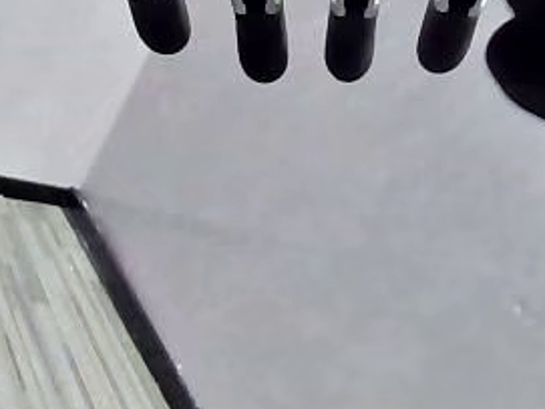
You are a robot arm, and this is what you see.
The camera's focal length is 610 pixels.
How much farther from the camera is pixel (x=397, y=148) than pixel (x=175, y=21)? Roughly is fine. 26 in.
How much farther from the camera is pixel (x=129, y=343) than pixel (x=1, y=385)? Roughly is fine. 8 in.
How much farther from the camera is pixel (x=143, y=244) than pixel (x=63, y=351)? Roughly is fine. 10 in.
depth from camera for pixel (x=13, y=401)
Roughly is fine. 36 in.
How far would I have to move to get from pixel (x=397, y=148) to pixel (x=143, y=244) in a straight line? Roughly is fine. 25 in.
dist pixel (x=129, y=343) to pixel (x=63, y=351)? Roughly is fine. 5 in.
Measure how far pixel (x=175, y=21) and pixel (x=1, y=385) are from each other. Roughly is fine. 35 in.
